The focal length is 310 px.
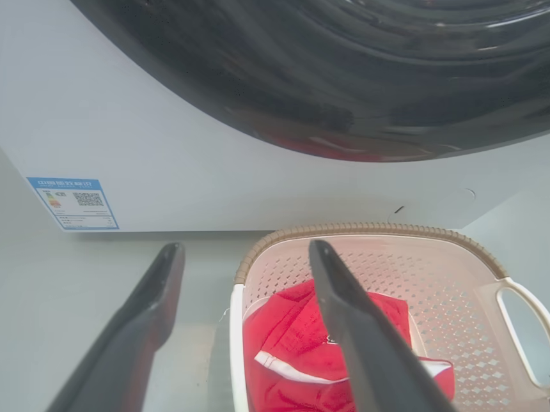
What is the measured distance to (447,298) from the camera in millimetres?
383

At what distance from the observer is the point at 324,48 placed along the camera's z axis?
18.3 centimetres

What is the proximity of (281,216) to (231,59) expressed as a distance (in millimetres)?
256

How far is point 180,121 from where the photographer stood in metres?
0.25

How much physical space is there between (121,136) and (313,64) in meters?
0.17

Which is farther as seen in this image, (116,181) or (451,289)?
(451,289)

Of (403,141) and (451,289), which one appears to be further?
(451,289)

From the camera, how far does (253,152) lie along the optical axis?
0.952 feet

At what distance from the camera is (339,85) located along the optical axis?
0.20 metres

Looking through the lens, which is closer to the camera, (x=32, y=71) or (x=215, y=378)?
(x=32, y=71)

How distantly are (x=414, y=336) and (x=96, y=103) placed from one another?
17.72 inches

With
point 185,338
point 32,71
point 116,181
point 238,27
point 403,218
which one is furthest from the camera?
point 403,218

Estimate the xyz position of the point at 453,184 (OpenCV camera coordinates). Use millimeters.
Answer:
(212, -24, 387)

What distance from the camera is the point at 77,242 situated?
408mm

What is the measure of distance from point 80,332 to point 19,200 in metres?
0.22

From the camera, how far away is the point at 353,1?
0.587 feet

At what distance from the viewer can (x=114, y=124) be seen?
24.4cm

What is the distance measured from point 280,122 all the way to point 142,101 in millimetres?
106

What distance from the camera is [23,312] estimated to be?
0.34 m

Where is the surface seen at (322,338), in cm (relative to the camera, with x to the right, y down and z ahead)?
(5.2, 14.4, 33.4)

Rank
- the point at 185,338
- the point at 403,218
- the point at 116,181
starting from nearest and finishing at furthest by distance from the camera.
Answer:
the point at 116,181
the point at 185,338
the point at 403,218

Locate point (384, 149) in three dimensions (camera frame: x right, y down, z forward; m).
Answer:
(0.081, -0.042, 0.241)

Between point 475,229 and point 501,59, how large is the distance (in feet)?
1.63
